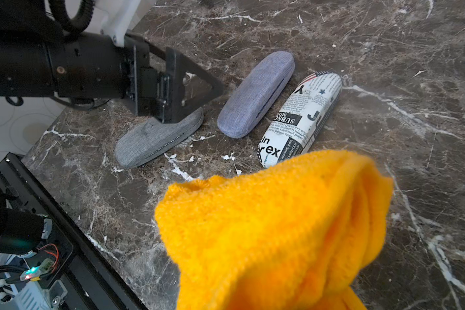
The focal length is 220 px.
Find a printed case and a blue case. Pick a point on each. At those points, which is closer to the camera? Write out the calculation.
Printed case: pixel (304, 115), depth ≈ 28.9 cm
Blue case: pixel (255, 94), depth ≈ 33.0 cm
Depths: 28.9 < 33.0
Closer: printed case
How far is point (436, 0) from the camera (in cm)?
34.8
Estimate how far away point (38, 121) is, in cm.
56.1
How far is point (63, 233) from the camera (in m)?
0.37
